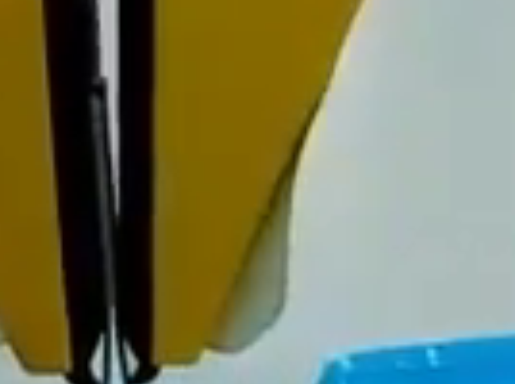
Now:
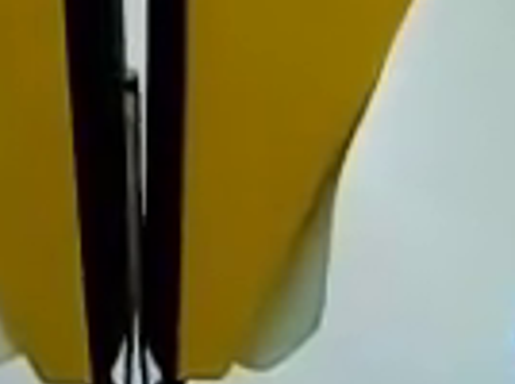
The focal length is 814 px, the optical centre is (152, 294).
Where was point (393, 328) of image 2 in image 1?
[247, 378]
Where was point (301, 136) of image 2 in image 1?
moved
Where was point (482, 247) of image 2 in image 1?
[339, 302]
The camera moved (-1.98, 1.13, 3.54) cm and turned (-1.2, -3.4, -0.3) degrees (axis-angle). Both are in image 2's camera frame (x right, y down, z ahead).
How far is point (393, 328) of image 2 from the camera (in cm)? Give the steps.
Match in image 1: (247, 378)
Lens distortion: too large to triangulate
Estimated depth ≈ 20.5 cm
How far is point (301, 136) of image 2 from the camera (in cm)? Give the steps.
Match in image 1: it moved, so can't triangulate
Estimated depth ≈ 5.2 cm
